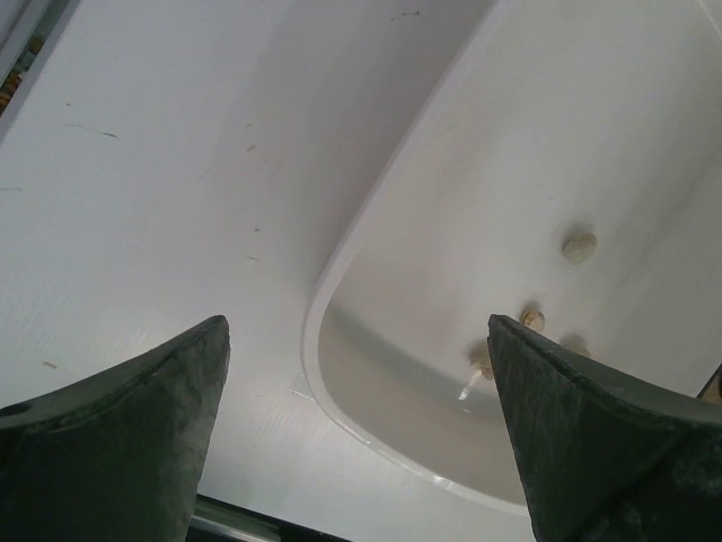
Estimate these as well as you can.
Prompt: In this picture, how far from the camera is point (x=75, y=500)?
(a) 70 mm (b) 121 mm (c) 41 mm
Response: (a) 70 mm

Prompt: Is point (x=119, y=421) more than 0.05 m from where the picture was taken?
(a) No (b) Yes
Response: (b) Yes

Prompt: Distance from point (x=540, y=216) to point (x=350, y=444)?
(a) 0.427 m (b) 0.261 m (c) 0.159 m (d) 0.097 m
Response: (b) 0.261 m

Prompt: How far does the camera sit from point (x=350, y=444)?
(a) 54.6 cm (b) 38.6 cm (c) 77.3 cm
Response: (b) 38.6 cm

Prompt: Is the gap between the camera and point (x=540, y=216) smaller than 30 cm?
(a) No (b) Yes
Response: (a) No

